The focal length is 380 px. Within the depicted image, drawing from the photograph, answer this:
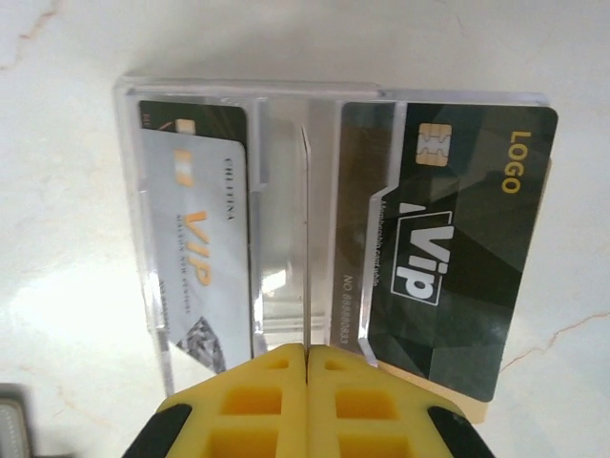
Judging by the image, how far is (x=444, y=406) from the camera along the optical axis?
0.06 metres

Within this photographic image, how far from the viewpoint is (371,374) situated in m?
0.07

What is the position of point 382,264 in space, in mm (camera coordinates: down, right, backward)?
(11, 25, -118)

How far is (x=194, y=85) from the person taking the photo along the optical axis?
0.13 m

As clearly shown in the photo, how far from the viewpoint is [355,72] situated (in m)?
0.14

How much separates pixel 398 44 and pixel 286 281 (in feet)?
0.34

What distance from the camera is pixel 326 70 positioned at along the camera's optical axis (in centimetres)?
13.7

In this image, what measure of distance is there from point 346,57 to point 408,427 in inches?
4.82

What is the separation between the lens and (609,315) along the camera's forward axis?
0.20 meters

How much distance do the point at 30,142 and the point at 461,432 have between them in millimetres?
158

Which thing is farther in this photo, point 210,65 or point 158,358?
point 158,358

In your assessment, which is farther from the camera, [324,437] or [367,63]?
[367,63]

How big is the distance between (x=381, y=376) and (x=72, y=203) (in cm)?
13.1

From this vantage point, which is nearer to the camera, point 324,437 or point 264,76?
point 324,437

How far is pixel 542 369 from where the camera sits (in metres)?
0.20

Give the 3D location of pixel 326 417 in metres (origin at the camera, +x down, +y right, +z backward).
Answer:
(0.030, 0.004, -0.060)

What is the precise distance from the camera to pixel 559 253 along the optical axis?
17.9cm

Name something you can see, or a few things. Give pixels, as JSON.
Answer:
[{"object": "clear plastic sleeve", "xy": [287, 191]}]
